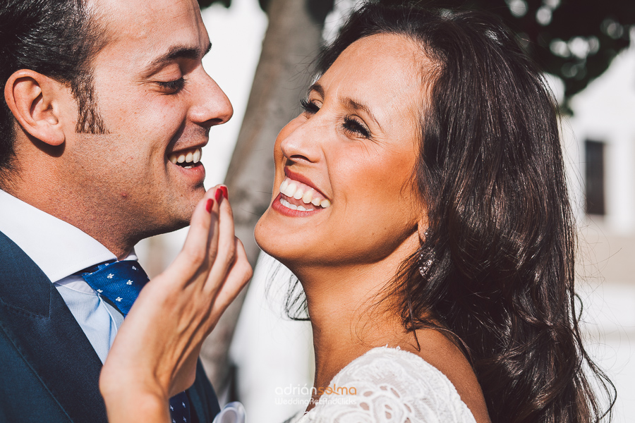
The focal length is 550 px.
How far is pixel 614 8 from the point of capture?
146 inches

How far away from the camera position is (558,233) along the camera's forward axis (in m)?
2.28

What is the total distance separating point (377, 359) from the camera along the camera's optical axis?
1.69 m

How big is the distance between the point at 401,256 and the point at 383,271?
0.09m

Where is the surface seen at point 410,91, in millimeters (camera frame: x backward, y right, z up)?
(-2086, 351, 456)

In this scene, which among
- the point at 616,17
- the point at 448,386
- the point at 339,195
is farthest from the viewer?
the point at 616,17

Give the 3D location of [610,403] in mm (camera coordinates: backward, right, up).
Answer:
(-2314, 1232, -808)

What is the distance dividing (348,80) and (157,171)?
909mm

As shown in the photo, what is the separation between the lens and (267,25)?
3.38m

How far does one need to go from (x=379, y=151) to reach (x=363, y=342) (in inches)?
28.0

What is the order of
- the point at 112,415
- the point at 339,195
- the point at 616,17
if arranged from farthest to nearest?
the point at 616,17 → the point at 339,195 → the point at 112,415

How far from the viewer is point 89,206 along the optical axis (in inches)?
90.3

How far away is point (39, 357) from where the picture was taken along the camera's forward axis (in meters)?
1.68

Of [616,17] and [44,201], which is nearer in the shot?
[44,201]

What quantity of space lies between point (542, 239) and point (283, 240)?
1022 mm

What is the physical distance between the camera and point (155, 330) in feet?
4.51

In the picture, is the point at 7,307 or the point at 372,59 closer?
the point at 7,307

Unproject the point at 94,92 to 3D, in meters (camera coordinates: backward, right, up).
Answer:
(-2.28, -0.92, 0.50)

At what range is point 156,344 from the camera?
1378mm

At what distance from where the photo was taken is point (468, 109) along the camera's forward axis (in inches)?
83.0

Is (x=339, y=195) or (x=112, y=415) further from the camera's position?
(x=339, y=195)

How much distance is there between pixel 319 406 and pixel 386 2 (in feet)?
9.29

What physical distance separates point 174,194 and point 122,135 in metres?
0.33
